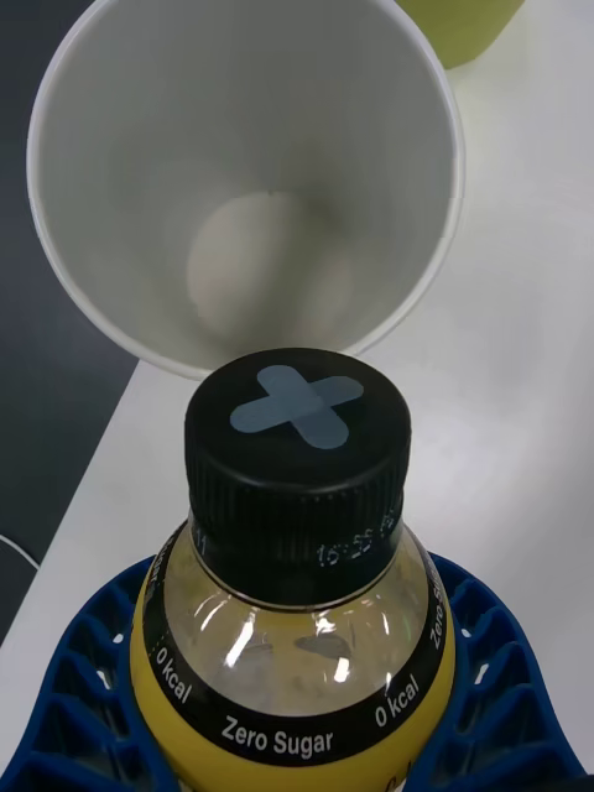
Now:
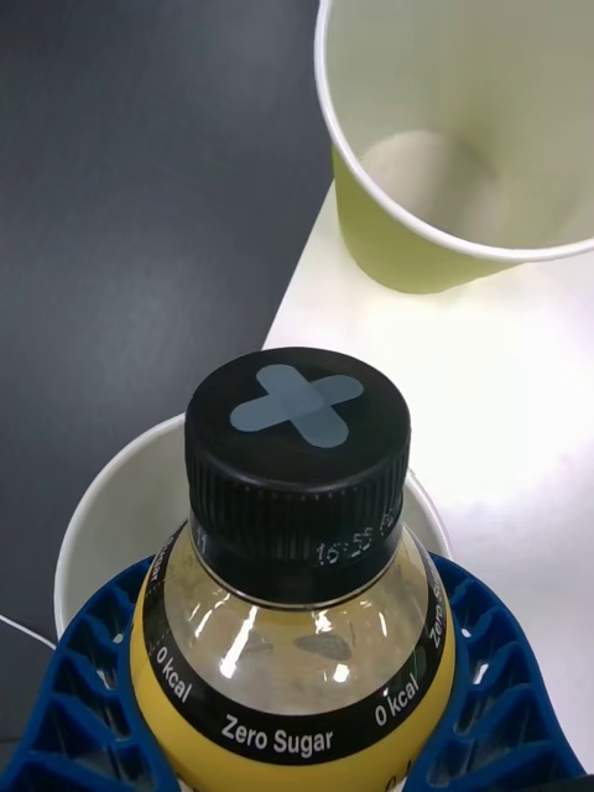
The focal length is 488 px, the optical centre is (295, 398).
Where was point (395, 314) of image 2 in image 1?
hidden
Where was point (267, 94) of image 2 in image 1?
out of view
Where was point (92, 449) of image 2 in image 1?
[70, 350]
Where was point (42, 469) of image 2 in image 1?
[17, 368]
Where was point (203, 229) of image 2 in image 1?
hidden
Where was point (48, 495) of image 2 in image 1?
[22, 395]
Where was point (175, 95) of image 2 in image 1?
out of view
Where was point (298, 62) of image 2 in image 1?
out of view
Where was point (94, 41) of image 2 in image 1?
out of view
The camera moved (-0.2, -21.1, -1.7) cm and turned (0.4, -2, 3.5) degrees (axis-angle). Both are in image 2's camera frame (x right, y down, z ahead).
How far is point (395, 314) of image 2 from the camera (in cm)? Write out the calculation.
Match in image 1: hidden, so can't triangulate
Estimated depth ≈ 46.6 cm
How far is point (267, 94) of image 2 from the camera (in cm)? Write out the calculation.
Match in image 1: out of view, so can't triangulate
Estimated depth ≈ 118.0 cm
